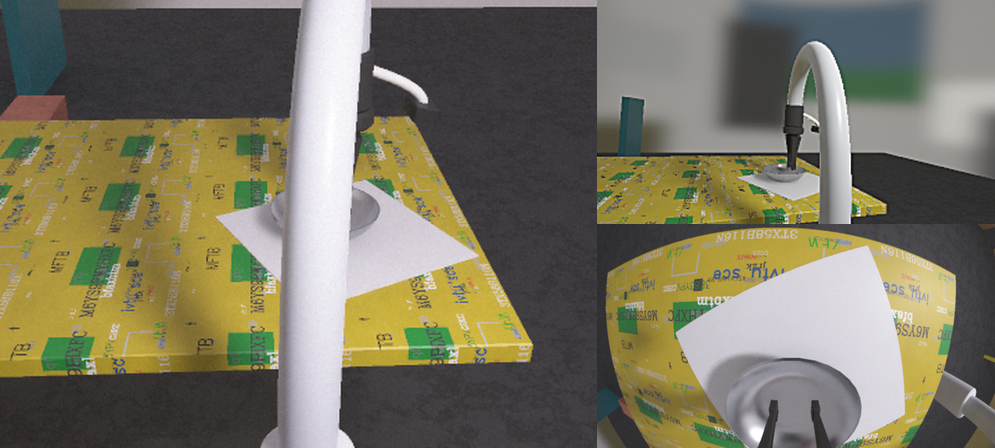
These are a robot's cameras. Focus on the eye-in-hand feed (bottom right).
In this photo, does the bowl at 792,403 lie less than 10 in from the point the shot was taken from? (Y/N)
Y.
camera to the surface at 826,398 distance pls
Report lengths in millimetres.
I'd say 188 mm.
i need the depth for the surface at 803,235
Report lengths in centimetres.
Close to 15.5 cm.
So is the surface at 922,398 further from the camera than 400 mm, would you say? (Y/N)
N.
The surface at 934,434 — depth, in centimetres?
110.8 cm or so.
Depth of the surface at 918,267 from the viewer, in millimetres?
It's 158 mm away.
